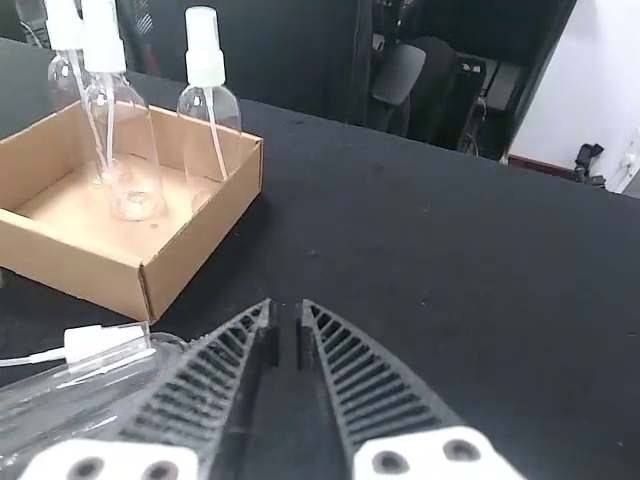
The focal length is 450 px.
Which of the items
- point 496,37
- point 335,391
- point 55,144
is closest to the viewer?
point 335,391

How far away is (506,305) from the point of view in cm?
29.2

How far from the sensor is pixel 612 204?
376mm

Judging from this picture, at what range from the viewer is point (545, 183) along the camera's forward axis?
1.279ft

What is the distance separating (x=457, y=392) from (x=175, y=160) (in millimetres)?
259

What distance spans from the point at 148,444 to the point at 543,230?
1.107 ft

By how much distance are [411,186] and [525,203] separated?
9.2 centimetres

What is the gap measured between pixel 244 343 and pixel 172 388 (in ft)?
0.07

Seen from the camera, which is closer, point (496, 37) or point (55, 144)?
point (55, 144)

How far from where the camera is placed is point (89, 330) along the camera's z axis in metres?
0.25

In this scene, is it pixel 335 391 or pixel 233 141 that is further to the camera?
pixel 233 141

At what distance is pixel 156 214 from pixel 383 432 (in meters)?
0.27

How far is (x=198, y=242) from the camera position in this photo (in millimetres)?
277

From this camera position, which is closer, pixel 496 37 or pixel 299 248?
pixel 299 248

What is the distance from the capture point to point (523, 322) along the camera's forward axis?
0.930ft

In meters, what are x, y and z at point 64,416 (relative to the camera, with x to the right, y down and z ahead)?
(-0.119, 0.086, 0.219)

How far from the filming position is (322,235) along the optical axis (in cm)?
32.3

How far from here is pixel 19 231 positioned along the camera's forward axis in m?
0.25

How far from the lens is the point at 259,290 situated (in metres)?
0.28

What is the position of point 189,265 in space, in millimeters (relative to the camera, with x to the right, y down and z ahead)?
(-74, 18, 275)

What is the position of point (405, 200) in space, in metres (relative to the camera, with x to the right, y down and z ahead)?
(0.073, -0.028, 0.358)

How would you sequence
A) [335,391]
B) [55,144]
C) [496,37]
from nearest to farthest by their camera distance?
[335,391], [55,144], [496,37]

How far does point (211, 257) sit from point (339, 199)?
11.0 cm
